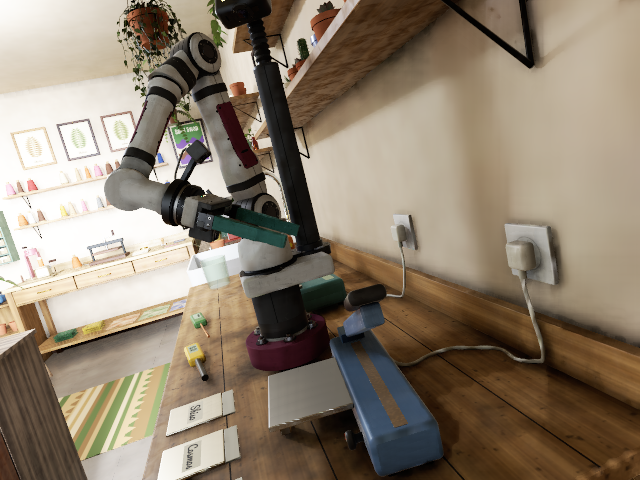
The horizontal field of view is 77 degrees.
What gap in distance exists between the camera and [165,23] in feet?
6.128

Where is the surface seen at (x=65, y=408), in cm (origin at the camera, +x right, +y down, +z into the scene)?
(-172.6, 114.3, 275.0)

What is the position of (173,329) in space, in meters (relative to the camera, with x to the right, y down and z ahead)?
(-1.433, 0.875, 3.966)

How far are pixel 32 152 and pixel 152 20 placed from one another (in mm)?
2909

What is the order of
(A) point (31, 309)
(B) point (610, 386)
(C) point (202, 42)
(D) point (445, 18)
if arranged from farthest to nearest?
1. (A) point (31, 309)
2. (C) point (202, 42)
3. (D) point (445, 18)
4. (B) point (610, 386)

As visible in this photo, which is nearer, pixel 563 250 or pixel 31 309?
pixel 563 250

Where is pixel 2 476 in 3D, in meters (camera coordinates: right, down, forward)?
(-1.015, 0.756, 1.296)

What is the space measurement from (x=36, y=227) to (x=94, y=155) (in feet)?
2.957

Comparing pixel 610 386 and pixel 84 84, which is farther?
pixel 84 84

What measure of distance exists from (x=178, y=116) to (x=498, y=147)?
417.0cm

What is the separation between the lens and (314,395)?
0.549 m

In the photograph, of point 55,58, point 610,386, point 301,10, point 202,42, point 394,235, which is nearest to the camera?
point 610,386

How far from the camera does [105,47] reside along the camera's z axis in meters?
3.342

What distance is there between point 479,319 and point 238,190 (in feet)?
1.638

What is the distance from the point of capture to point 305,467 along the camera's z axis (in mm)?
497

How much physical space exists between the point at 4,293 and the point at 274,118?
3.750 meters

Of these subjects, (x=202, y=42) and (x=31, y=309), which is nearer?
(x=202, y=42)

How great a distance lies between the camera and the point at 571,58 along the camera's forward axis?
457 millimetres

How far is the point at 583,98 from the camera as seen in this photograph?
0.456 m

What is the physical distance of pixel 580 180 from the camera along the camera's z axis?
488 mm

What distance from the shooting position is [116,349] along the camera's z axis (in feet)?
12.368

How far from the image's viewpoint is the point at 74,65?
3555 millimetres

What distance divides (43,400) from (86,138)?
311.4cm
